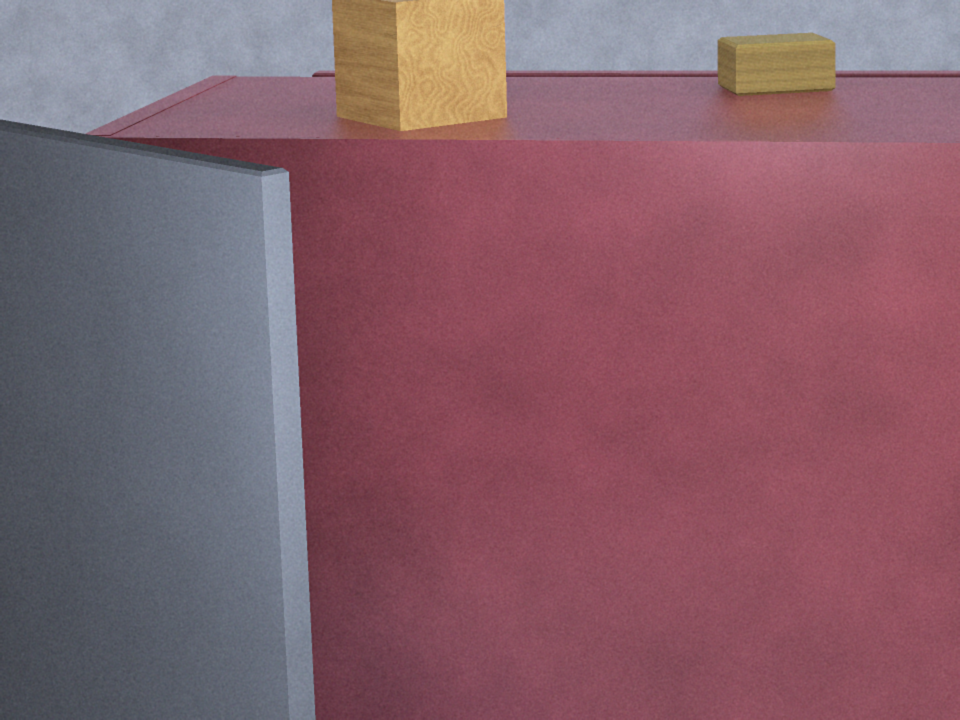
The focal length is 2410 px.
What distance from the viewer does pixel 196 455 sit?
0.589m

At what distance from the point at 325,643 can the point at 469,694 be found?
0.067 m

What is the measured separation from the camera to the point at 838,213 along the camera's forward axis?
956 millimetres

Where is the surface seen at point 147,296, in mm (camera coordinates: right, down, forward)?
(-82, -16, 591)

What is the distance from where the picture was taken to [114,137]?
1.010m

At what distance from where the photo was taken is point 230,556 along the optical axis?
587mm

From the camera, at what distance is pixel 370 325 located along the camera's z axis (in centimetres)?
100.8

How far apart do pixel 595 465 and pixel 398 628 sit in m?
0.116

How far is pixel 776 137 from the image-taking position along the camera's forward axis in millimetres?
964

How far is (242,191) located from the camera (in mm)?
555

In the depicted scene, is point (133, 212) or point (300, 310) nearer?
point (133, 212)

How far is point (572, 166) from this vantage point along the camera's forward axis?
97.3 centimetres

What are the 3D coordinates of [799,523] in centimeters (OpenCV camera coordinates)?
(13.2, 6.7, 99.2)

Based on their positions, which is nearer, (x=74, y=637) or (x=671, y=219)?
(x=74, y=637)

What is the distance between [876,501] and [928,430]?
0.121ft

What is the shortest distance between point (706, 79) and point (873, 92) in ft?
0.291

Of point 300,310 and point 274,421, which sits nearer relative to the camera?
point 274,421
